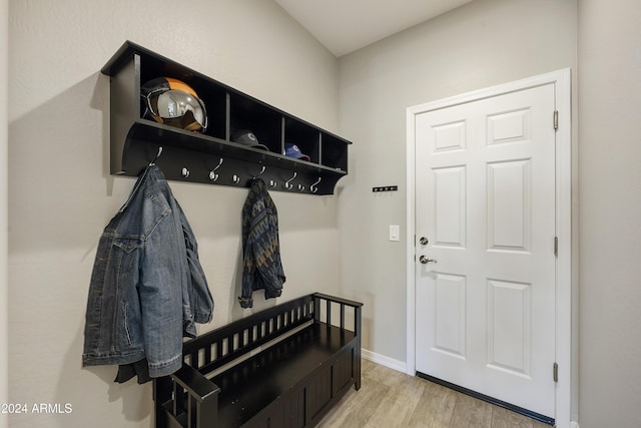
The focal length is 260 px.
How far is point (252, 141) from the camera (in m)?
1.389
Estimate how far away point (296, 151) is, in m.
1.708
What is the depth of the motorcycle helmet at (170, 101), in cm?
107.2
